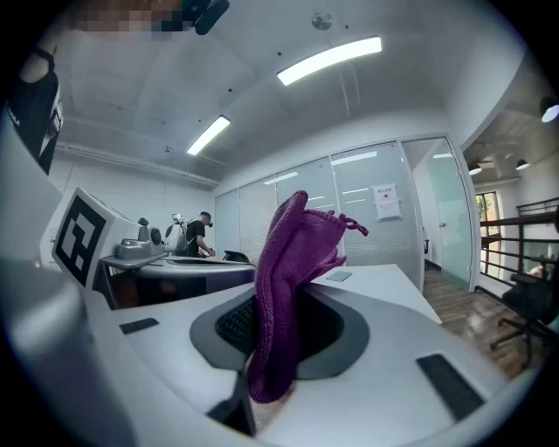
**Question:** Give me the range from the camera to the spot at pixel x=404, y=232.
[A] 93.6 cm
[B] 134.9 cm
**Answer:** B

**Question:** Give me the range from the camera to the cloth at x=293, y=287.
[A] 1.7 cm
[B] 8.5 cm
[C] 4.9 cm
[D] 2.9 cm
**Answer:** B

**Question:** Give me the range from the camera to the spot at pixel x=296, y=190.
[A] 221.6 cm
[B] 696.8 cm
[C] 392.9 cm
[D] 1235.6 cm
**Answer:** A

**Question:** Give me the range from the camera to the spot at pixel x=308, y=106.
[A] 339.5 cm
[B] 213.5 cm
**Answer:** B

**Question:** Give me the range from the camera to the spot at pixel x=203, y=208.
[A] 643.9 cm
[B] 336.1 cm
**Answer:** B

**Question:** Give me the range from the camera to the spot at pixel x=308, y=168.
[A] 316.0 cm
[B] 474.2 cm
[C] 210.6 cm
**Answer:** C

